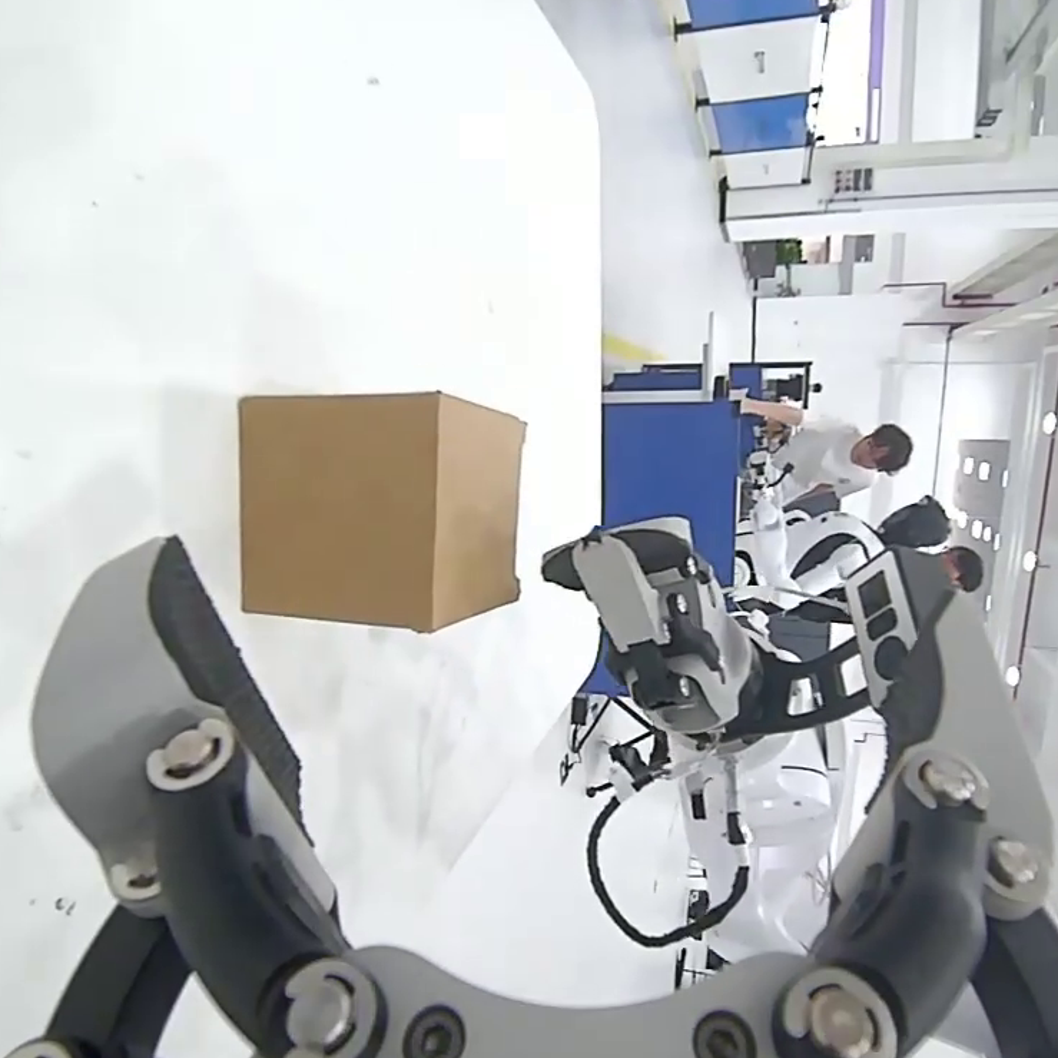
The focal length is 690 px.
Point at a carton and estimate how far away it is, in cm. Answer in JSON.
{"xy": [375, 510], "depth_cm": 23.7}
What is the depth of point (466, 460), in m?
0.25
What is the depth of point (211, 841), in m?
0.07
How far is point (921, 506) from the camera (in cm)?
253.4
